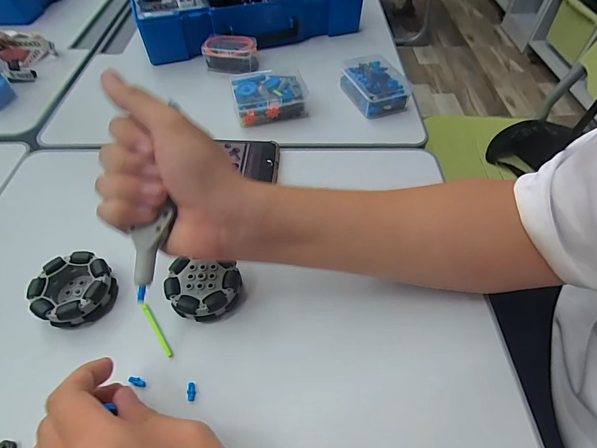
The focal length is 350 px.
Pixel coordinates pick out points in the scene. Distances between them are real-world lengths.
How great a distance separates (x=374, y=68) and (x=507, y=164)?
495 mm

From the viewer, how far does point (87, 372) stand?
0.709 feet

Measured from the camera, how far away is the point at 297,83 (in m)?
0.46

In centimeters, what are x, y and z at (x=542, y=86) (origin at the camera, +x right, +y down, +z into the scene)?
(104.5, -58.7, 150.4)

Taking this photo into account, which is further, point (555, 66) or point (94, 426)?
point (555, 66)

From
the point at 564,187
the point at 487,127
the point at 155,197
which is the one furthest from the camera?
the point at 487,127

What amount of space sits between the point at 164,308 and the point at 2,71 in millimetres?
453

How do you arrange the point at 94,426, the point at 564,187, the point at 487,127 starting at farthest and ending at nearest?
the point at 487,127, the point at 564,187, the point at 94,426

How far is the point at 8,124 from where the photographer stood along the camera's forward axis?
18.26 inches

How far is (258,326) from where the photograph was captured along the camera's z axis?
0.30 m

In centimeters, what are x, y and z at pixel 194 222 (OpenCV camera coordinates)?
(-6.9, -0.1, 23.2)

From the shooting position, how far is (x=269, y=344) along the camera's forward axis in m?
0.29

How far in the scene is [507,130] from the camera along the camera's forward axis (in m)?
0.81

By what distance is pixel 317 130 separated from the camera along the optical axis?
484 mm

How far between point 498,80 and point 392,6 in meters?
0.95

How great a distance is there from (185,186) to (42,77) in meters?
0.48

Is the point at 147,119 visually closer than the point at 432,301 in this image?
Yes

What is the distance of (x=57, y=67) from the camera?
54.5cm

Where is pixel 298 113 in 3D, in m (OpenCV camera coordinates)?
(0.001, -0.145, 0.462)

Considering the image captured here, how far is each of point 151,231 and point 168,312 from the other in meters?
0.10

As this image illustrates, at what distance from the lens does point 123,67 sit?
1.776 ft

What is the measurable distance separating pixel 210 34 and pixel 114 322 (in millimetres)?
439

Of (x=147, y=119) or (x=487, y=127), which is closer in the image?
(x=147, y=119)
